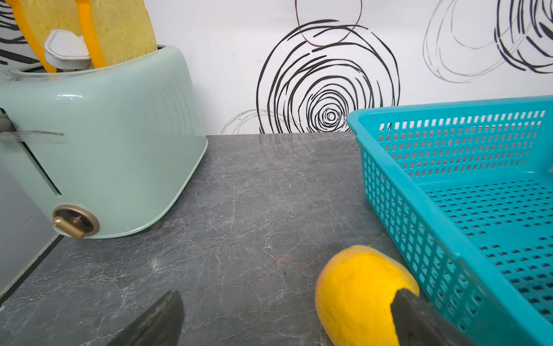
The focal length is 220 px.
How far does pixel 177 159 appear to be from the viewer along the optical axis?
11.91 inches

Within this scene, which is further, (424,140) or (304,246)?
(424,140)

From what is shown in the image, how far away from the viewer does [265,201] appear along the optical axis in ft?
1.02

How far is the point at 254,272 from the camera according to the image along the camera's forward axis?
0.23m

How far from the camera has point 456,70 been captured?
0.45 metres

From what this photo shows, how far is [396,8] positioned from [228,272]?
1.619ft

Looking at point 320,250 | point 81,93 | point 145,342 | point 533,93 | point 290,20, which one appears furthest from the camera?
point 533,93

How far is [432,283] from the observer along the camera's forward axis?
17.7cm

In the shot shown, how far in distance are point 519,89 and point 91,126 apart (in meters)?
0.76

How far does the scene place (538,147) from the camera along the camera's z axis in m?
0.32

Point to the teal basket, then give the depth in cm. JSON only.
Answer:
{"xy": [453, 108], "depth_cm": 28.1}

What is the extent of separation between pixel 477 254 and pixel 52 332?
32.5 cm

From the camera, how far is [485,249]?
23.2 cm

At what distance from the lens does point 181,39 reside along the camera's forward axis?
42.6 cm

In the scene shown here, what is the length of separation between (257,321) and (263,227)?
0.10 meters

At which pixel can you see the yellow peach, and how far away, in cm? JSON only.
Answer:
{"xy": [355, 302], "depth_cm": 13.8}

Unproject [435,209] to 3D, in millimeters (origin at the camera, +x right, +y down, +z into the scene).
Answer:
(106, 23, 143)

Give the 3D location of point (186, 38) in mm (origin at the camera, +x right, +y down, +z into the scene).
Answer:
(-168, -235, 426)

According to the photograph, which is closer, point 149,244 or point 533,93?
point 149,244
